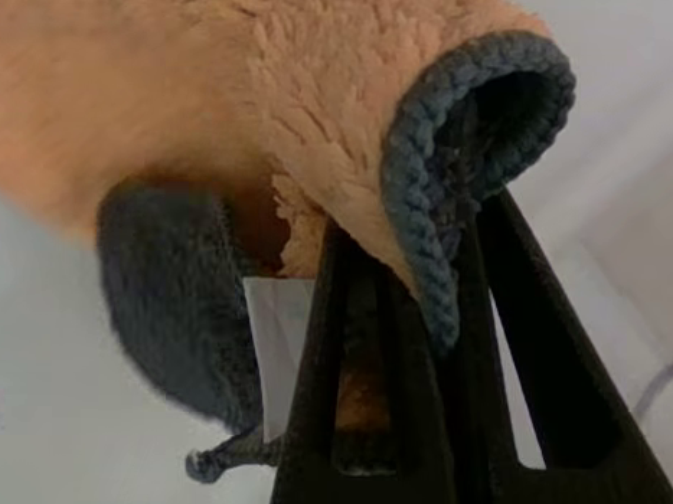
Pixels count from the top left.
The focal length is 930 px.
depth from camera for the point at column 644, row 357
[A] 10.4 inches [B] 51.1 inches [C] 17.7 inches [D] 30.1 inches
[B] 51.1 inches
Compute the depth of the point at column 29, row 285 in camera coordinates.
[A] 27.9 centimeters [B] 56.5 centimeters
[A] 27.9 centimeters
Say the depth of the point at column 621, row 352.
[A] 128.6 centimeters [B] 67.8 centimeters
[A] 128.6 centimeters
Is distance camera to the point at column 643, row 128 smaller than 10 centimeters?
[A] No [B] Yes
[A] No
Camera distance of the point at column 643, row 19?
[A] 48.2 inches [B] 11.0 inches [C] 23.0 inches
[B] 11.0 inches
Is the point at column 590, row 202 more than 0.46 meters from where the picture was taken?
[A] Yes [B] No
[B] No
